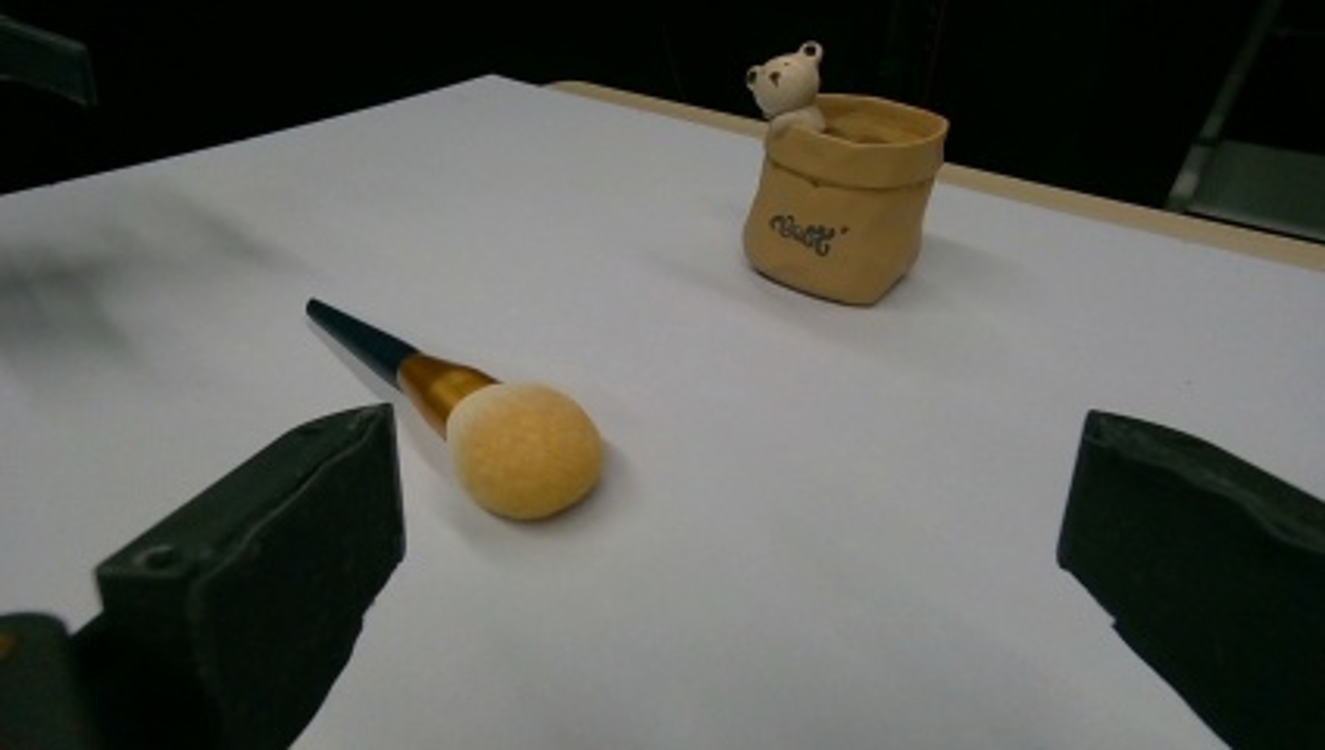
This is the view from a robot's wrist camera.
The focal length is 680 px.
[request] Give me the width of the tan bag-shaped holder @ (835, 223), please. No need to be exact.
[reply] The tan bag-shaped holder @ (835, 223): about 8 centimetres.
